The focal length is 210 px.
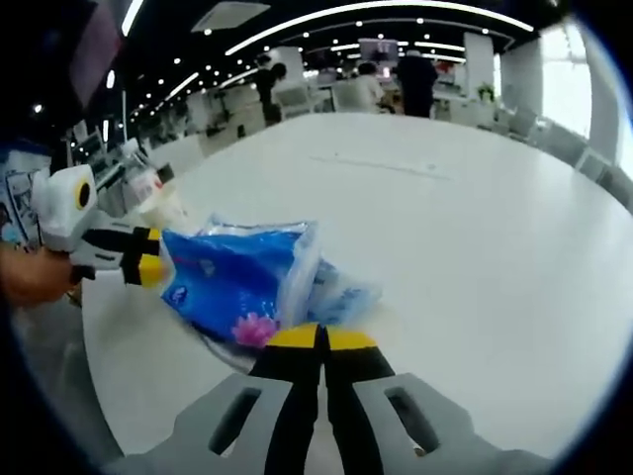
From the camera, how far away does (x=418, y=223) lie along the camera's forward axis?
0.23 metres

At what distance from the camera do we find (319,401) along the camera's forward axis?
0.11 m

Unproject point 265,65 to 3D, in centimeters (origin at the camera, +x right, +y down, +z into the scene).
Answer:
(-88.6, -274.7, 251.2)

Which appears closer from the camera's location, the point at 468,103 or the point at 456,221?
the point at 456,221

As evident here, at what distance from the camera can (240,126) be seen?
4423mm

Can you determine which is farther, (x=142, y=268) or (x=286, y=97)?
(x=286, y=97)

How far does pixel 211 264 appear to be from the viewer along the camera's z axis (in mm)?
147

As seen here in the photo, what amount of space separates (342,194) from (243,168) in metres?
0.29

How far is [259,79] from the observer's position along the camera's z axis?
2690 mm

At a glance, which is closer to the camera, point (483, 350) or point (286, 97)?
point (483, 350)

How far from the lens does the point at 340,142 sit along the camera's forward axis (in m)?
0.51

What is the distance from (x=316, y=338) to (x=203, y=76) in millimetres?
6239

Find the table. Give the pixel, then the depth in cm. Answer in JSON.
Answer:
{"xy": [475, 218], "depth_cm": 21.8}

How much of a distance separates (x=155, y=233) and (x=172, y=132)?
5.54 meters

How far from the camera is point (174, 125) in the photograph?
12.192 ft

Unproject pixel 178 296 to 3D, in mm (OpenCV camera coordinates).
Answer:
(-124, 54, 148)

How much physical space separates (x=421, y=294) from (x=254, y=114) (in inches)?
210.00

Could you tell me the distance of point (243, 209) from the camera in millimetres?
310
